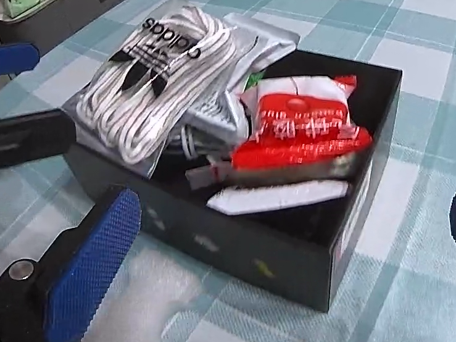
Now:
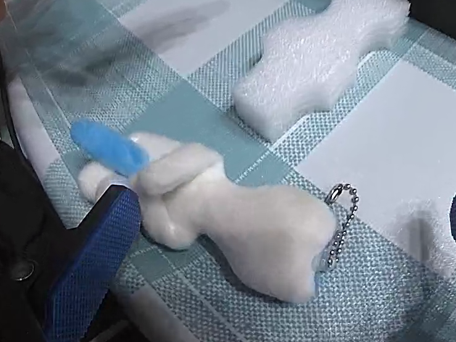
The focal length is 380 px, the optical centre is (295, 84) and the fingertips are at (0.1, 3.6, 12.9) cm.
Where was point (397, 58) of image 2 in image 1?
[199, 317]
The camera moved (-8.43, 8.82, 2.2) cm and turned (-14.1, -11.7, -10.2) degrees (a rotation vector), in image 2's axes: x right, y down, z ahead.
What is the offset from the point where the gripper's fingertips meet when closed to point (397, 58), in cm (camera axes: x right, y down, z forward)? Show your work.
In image 1: (199, 317)
Lens distortion: too large to triangulate
Depth by eye ~ 19.0 cm
Right of the camera = (x - centre x) * depth / focal length = (397 - 295) * 19.0 / 380 = 5.1 cm
Down from the camera = (y - centre y) * depth / focal length = (58 - 84) * 19.0 / 380 = -1.3 cm
From the fingertips = (right, down, depth) - fingertips = (5.1, -1.3, 19.0) - (0.1, 3.6, 12.9) = (5.0, -4.9, 6.1) cm
Between the fingers? no
